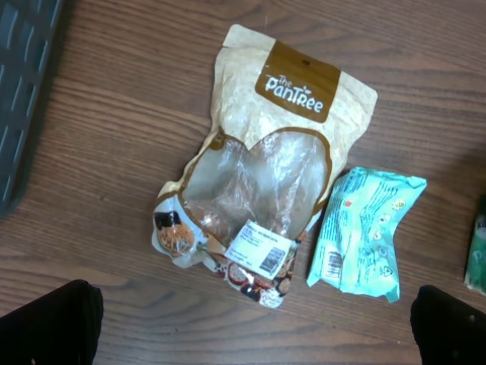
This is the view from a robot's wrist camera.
Q1. Relative to the gripper's fingertips, what are the x, y and z of the teal packet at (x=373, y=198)? Camera axes x right, y down, z forward; units meters.
A1. (0.105, -0.021, 0.191)

